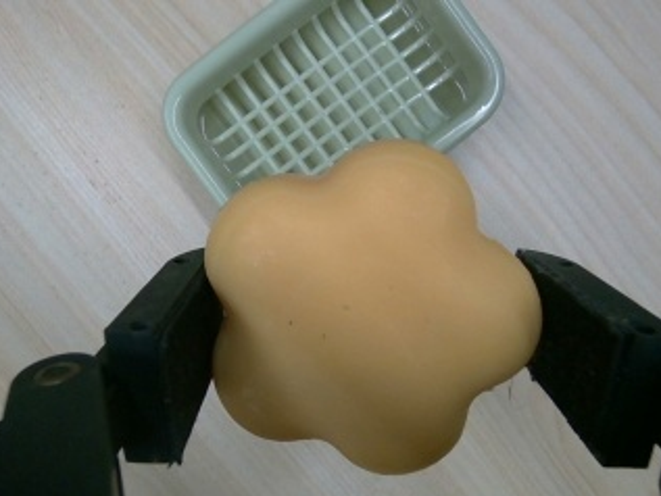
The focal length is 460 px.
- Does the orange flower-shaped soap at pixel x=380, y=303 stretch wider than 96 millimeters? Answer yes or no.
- No.
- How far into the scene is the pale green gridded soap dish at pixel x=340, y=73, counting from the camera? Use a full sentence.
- The distance from the camera to the pale green gridded soap dish at pixel x=340, y=73 is 190 millimeters.
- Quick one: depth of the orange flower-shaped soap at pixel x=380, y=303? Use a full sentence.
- The estimated depth of the orange flower-shaped soap at pixel x=380, y=303 from the camera is 68 millimeters.
